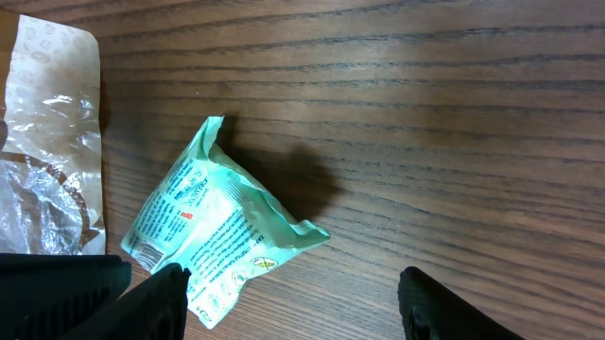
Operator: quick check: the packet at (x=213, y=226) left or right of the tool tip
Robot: Left.
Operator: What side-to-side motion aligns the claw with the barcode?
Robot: Left by 88 millimetres.
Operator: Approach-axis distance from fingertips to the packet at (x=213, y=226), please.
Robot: Approximately 46 millimetres.
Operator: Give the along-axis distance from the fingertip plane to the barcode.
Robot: Approximately 69 millimetres.
